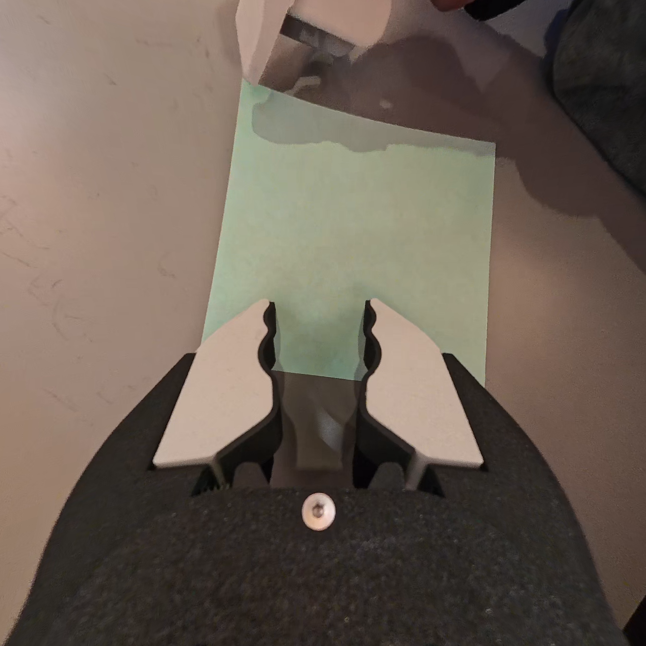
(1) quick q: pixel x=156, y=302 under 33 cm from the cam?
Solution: yes
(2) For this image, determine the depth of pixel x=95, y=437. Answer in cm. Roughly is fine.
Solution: 13 cm
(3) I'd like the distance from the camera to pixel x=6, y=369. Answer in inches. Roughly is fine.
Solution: 5 in
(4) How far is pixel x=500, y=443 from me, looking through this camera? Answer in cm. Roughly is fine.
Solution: 6 cm
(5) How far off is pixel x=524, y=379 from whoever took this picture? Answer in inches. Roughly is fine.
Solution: 6 in
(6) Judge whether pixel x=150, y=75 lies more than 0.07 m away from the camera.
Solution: yes
